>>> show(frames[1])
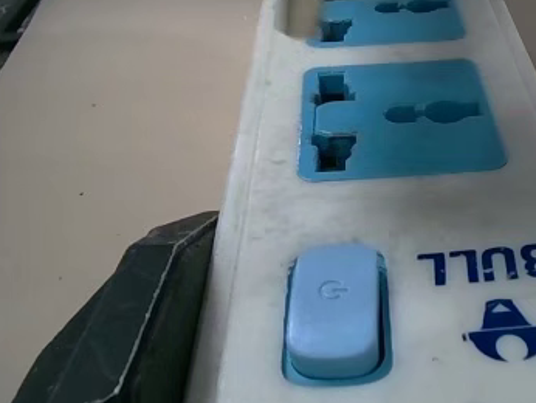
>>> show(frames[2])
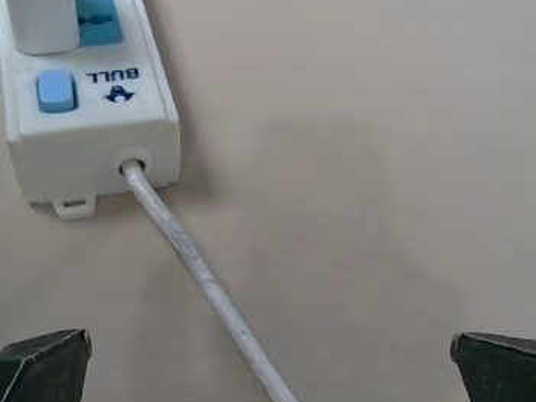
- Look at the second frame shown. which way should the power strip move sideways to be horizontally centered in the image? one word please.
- right
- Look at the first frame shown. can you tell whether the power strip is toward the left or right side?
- right
